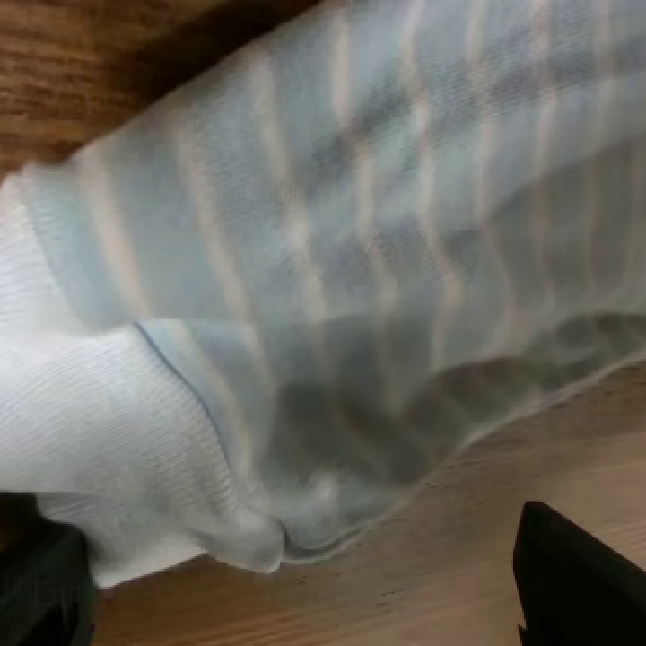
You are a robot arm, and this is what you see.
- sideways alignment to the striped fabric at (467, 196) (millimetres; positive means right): 24
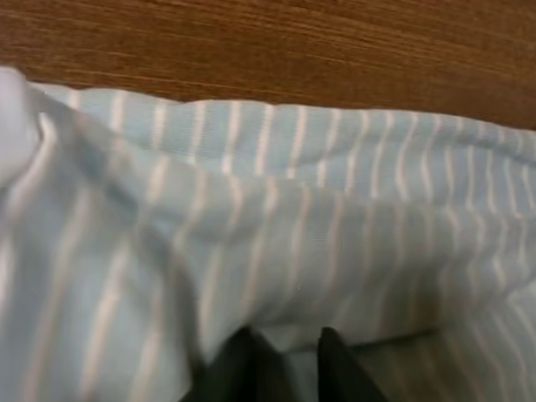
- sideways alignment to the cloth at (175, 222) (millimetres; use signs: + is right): -29
